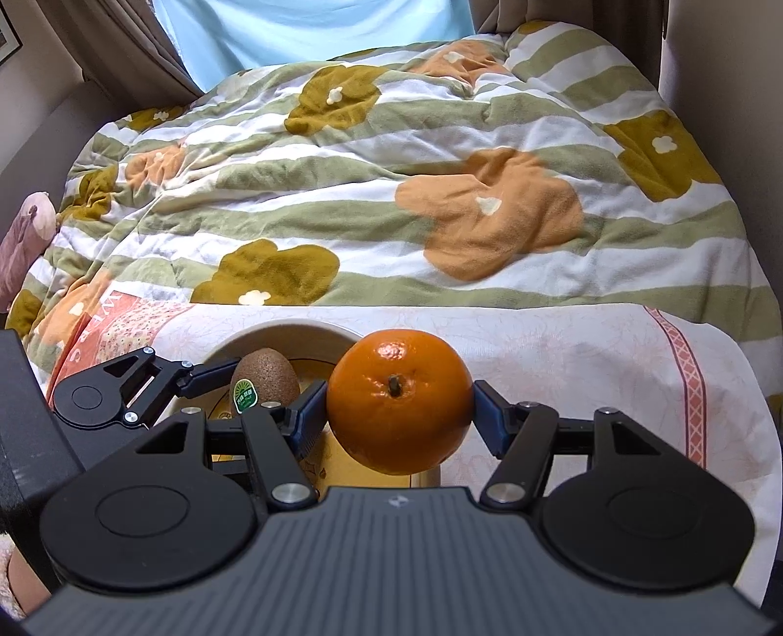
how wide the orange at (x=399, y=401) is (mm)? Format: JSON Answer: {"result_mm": 51}
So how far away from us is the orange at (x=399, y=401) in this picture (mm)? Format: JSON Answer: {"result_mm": 115}
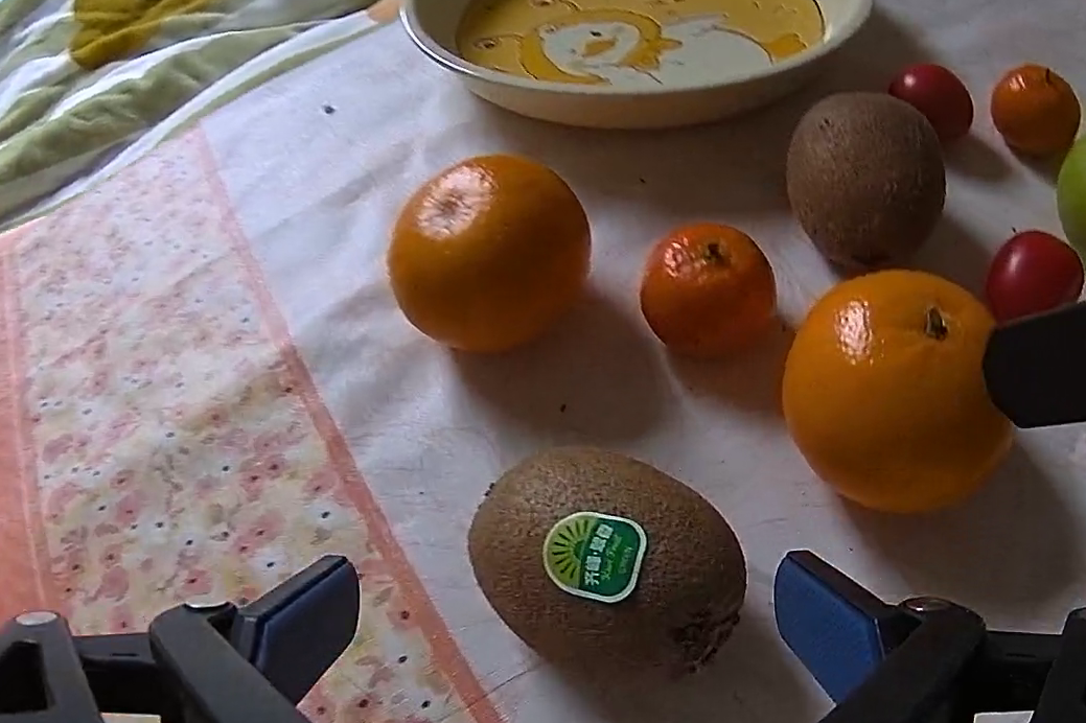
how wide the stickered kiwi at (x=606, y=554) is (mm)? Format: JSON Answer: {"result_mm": 62}
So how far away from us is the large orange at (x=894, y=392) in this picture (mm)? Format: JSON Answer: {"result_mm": 162}
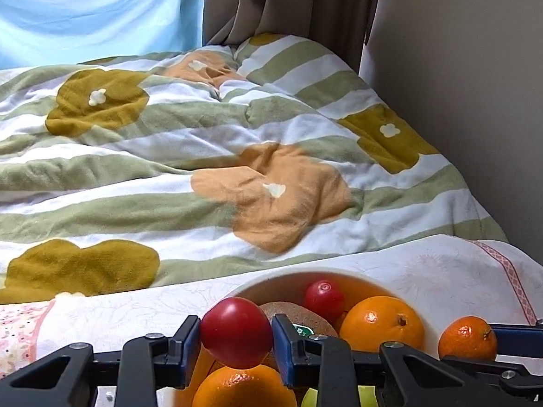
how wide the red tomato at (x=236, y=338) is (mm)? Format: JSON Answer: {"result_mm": 31}
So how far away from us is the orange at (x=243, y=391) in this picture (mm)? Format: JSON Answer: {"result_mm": 169}
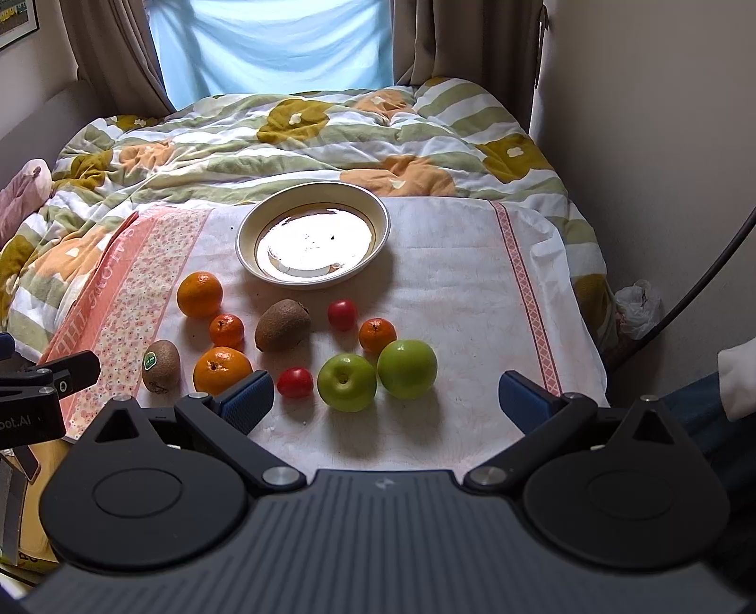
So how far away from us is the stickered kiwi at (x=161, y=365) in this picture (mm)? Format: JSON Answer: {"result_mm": 308}
